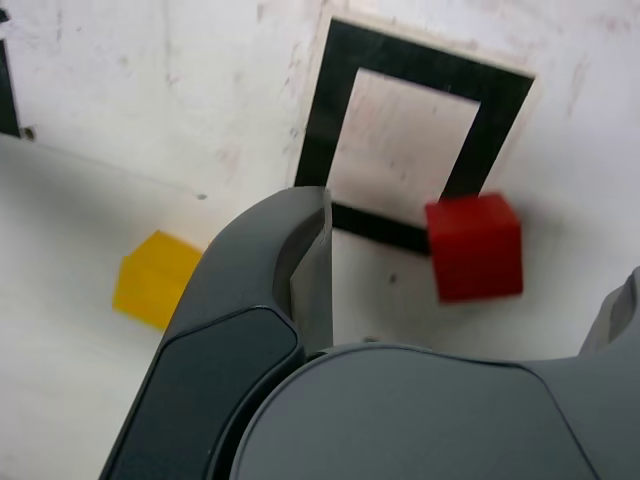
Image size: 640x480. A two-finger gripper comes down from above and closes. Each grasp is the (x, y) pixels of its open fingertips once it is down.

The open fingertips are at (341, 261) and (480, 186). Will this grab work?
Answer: No

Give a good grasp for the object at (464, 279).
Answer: [[407, 245], [530, 228]]

